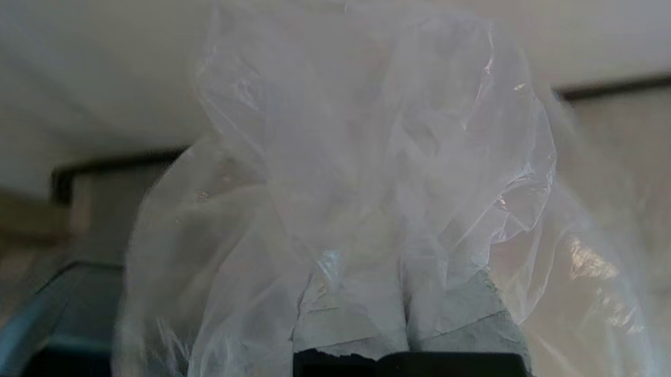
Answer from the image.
Identify the one closer to the camera: the point at (133, 189) or the point at (144, 74).
A: the point at (133, 189)
B: the point at (144, 74)

B

Identify the one closer to the camera: the point at (195, 123) or the point at (97, 75).
A: the point at (195, 123)
B: the point at (97, 75)

B

Identify the one closer to the camera: the point at (5, 36) or the point at (52, 315).
A: the point at (52, 315)
B: the point at (5, 36)

B

Camera distance of the point at (574, 59)?
A: 125.4 centimetres
B: 65.7 centimetres

B

The point at (97, 75) from the point at (133, 189), distance?
A: 37.2 centimetres
B: 57.8 centimetres

A

What is the true 3D distance from the point at (195, 123) to the point at (574, 59)?
A: 62.5 centimetres
B: 98.3 centimetres
C: 39.7 centimetres

A

